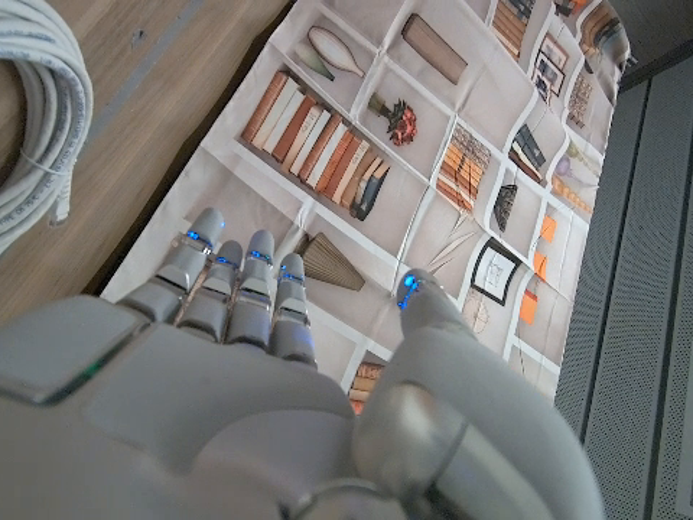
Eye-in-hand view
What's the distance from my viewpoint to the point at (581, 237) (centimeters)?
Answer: roughly 86.1 cm
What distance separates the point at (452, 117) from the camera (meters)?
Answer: roughly 0.730 m
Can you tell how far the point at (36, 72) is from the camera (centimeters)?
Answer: roughly 14.8 cm
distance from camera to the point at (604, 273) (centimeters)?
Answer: roughly 142.7 cm
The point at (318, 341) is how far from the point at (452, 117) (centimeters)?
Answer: roughly 52.9 cm
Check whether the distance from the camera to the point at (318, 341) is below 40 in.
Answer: yes
